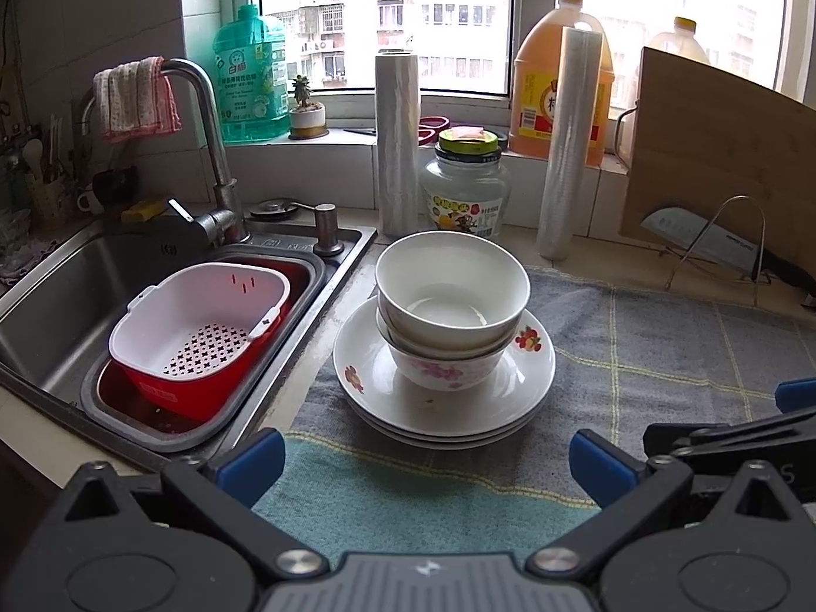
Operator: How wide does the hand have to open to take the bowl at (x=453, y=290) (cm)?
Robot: 11.1 cm
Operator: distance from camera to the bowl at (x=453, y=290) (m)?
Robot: 0.359 m
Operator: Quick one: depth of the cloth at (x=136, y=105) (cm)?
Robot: 40.1 cm
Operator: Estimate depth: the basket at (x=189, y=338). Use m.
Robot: 0.508 m
